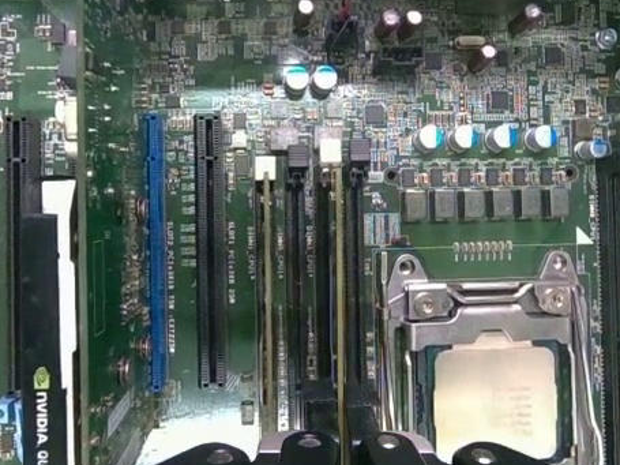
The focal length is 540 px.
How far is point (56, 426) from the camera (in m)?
0.11
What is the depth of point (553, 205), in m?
0.19
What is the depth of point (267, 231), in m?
0.16
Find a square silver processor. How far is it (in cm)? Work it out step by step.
Location: (496, 402)
Edge pixels: (433, 397), (556, 394)
Size in the image = sqrt((556 - 433)^2 + (397 - 394)^2) = 123 px
Actual size ≈ 4.3 cm
Depth = focal length * actual size / size in the image = 540 * 4.3 / 123 = 18.9 cm
